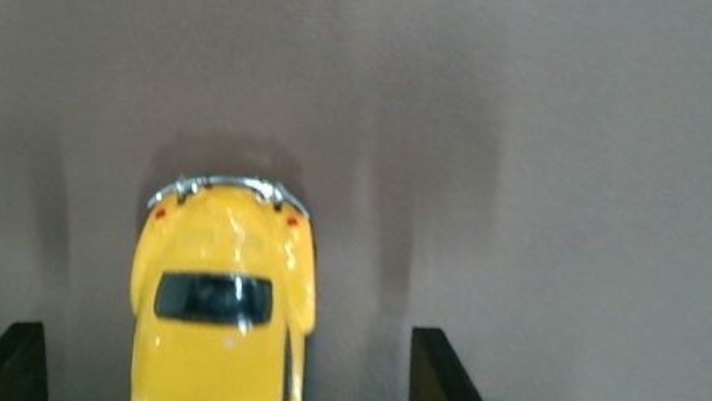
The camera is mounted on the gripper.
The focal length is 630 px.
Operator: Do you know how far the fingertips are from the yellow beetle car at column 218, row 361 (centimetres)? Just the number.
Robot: 3.0
